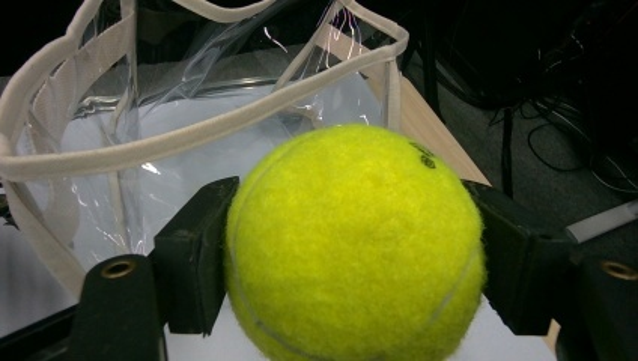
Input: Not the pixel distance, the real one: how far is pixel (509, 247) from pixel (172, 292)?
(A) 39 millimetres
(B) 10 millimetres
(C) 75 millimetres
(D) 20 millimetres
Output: C
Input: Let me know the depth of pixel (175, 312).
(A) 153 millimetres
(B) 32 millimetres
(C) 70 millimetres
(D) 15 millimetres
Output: C
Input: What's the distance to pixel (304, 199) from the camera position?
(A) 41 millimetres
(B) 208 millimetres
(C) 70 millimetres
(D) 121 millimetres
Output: C
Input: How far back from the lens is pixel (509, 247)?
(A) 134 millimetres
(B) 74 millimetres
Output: B
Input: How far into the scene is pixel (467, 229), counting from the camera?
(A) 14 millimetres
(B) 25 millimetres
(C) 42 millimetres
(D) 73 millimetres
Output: D
